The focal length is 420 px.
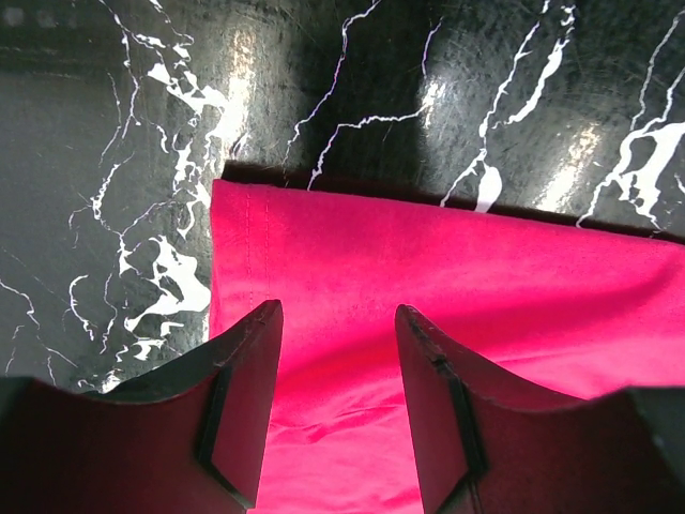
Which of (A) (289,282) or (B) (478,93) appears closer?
(B) (478,93)

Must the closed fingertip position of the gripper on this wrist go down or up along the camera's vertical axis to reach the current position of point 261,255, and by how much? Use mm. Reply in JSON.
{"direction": "up", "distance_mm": 21}

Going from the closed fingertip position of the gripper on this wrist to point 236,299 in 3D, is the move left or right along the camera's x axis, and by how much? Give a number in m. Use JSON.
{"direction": "left", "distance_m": 0.042}

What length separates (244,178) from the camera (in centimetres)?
15.3

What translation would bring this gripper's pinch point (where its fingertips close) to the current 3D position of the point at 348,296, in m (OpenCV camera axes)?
(0.004, -0.005, 0.020)

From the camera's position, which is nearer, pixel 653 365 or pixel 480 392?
pixel 480 392

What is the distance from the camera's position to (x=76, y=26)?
0.13 m

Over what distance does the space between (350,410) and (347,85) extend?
151mm

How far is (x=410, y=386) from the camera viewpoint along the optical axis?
0.409ft

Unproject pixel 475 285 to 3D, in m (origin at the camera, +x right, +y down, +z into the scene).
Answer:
(0.052, 0.010, 0.164)

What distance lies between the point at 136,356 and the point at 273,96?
0.15 metres

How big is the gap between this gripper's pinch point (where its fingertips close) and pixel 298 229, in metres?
0.03

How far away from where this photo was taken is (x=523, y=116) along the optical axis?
139mm

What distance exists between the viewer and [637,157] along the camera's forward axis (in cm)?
14.6

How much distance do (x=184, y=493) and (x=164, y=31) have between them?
0.13 metres

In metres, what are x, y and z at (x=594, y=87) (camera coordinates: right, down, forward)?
(0.081, -0.056, 0.134)

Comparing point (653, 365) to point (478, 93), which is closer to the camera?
point (478, 93)

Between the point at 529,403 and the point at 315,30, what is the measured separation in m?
0.12

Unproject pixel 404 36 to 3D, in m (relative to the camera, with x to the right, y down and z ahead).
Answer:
(0.018, -0.068, 0.127)

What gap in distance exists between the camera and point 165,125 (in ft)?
0.47

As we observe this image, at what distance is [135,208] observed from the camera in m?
0.16

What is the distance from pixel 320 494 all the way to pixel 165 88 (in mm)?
252

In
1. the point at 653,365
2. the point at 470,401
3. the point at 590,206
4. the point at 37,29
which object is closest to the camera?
the point at 470,401

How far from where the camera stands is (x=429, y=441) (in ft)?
0.32

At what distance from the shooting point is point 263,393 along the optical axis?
121mm

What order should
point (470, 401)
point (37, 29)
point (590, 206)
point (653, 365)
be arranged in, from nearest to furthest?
point (470, 401) < point (37, 29) < point (590, 206) < point (653, 365)

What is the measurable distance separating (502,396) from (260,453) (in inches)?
3.02
